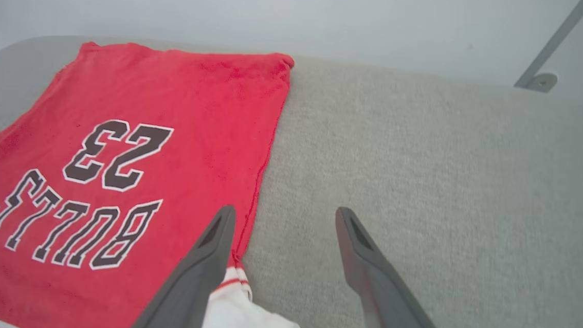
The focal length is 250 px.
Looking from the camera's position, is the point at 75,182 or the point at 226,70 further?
the point at 226,70

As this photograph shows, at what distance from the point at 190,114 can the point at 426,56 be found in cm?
40.8

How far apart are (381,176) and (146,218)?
0.692 ft

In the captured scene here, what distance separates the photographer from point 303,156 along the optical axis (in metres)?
0.24

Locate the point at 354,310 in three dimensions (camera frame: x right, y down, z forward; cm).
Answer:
(4.4, 10.3, 17.8)

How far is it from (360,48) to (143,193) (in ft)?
1.38

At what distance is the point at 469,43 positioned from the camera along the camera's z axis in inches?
16.39

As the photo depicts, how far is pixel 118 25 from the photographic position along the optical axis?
1.751 feet

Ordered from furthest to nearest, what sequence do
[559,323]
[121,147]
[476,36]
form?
[476,36], [121,147], [559,323]

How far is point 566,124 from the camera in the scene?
273 millimetres

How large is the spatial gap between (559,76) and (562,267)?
0.44 metres

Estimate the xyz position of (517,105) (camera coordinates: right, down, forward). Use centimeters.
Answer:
(25.3, -6.6, 28.8)

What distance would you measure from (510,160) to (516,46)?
284 millimetres

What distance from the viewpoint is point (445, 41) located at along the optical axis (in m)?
0.42

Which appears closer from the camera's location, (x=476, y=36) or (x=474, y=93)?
(x=474, y=93)

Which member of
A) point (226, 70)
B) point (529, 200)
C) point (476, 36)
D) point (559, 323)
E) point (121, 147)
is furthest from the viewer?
point (476, 36)

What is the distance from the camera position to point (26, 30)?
608mm

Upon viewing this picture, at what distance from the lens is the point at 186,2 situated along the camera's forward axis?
0.46 metres

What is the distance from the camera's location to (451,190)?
0.22 meters

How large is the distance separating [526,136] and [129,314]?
1.272 feet

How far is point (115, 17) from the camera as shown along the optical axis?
0.52 meters

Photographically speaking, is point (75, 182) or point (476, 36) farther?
point (476, 36)

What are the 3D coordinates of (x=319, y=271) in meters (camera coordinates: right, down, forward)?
(0.021, 0.081, 0.191)
